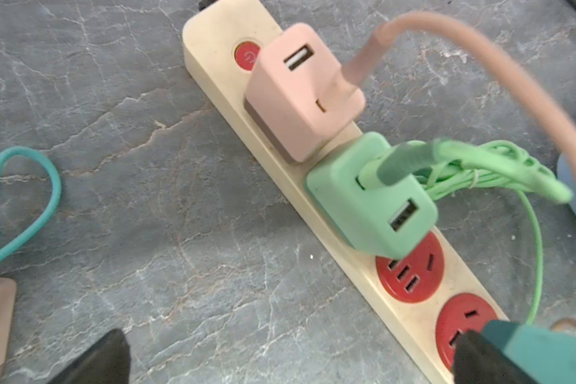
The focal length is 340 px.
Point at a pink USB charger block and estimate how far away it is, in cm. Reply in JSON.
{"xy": [298, 65], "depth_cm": 12.1}
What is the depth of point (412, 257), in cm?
16.7
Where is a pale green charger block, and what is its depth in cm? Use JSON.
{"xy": [362, 212], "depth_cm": 11.8}
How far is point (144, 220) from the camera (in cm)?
17.2
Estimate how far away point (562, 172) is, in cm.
23.2
